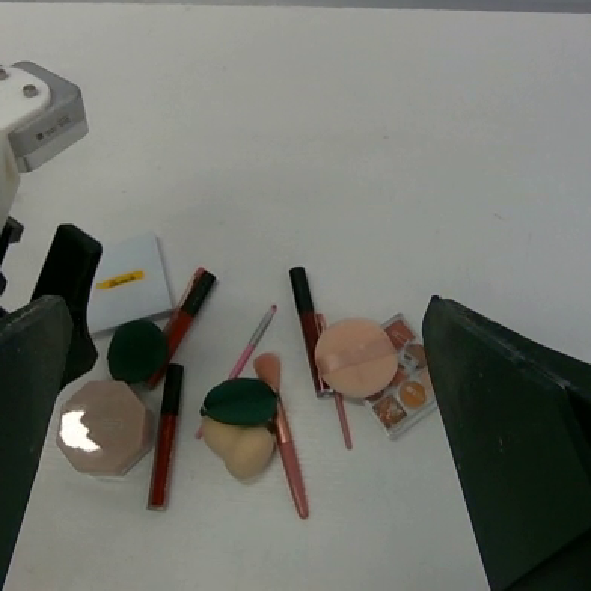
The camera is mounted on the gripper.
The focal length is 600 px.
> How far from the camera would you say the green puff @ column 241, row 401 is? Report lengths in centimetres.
41.6 cm
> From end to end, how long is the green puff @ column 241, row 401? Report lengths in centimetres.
5.1 cm
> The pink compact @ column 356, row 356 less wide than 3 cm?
no
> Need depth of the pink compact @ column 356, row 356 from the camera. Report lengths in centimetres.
43.1 cm
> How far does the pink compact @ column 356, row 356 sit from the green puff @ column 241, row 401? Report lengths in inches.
3.5 in
